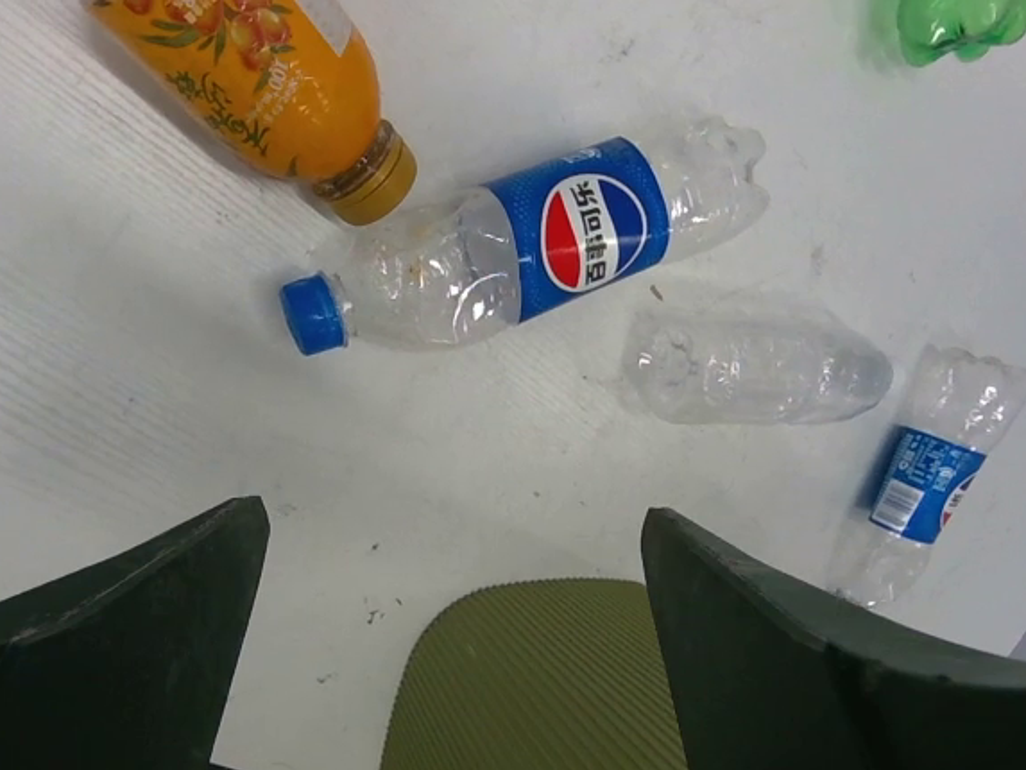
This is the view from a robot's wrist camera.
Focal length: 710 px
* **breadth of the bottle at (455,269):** 5.7cm.
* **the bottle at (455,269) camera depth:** 28.5cm.
